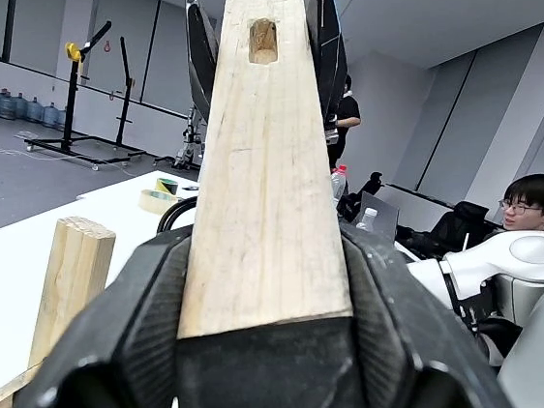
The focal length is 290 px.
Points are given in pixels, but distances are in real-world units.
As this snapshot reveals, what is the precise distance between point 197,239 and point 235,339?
0.028 meters

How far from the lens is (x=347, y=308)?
0.069 meters

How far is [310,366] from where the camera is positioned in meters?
0.066

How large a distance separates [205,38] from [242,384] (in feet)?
0.430

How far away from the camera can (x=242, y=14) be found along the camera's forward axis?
0.136 meters

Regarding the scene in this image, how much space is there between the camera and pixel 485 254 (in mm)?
313

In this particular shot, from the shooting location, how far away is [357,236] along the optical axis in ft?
0.255

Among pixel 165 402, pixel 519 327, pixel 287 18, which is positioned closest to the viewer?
pixel 165 402

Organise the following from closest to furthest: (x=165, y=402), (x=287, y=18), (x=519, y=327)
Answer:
(x=165, y=402), (x=287, y=18), (x=519, y=327)

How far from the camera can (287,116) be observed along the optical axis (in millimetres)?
105

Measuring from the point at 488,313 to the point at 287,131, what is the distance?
0.322 m

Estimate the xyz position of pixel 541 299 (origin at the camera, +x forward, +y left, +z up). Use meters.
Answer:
(0.274, -0.260, -0.092)

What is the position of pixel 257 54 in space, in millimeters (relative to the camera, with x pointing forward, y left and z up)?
(127, 6, 63)

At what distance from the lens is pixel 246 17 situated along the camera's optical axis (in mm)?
134

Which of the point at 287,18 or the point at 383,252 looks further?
the point at 287,18

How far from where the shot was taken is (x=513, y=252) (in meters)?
0.301

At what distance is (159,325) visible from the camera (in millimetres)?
61

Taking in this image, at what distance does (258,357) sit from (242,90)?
0.092 m

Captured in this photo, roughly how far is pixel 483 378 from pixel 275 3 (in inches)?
6.16

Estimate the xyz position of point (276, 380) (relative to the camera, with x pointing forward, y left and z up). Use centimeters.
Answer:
(6.5, -0.1, -4.0)

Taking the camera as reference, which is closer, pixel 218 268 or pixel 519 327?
pixel 218 268

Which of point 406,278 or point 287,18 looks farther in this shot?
point 287,18

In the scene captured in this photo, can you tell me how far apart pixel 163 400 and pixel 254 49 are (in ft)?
0.416
